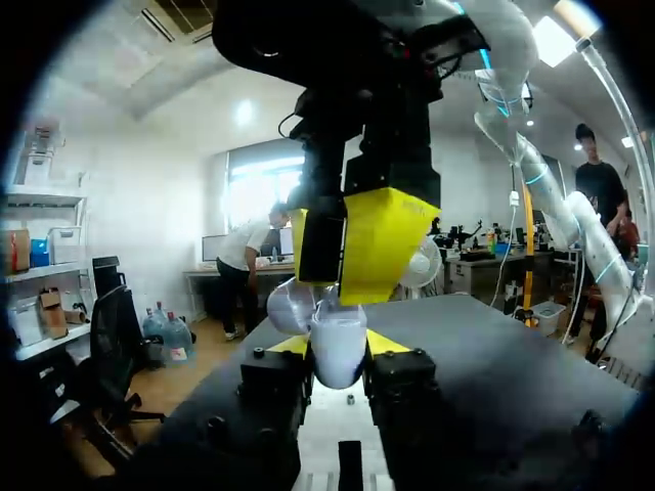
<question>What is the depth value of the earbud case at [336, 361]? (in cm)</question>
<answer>7.7</answer>
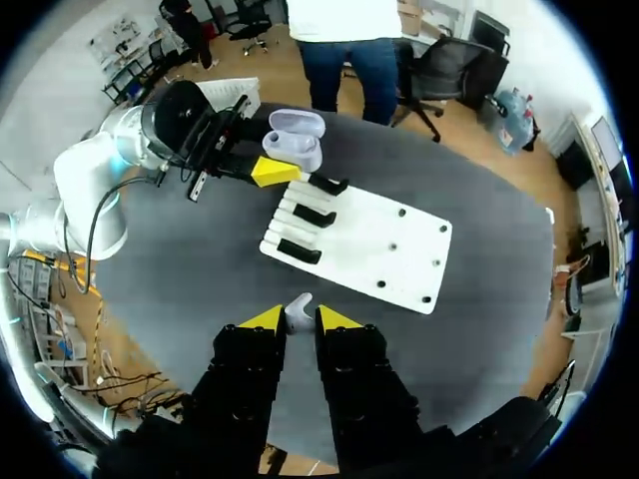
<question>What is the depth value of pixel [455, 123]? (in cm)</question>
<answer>125.2</answer>
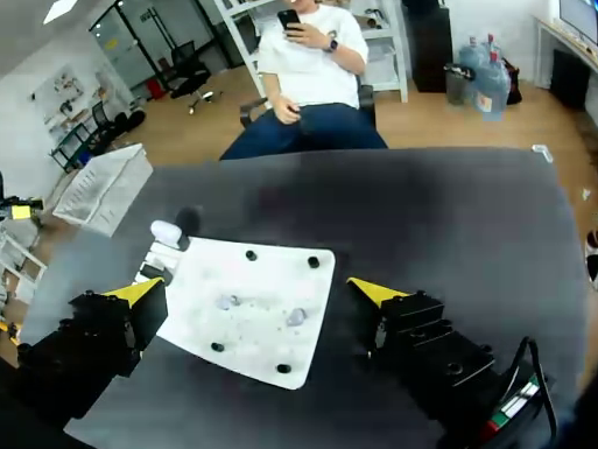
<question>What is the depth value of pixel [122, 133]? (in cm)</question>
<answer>328.9</answer>
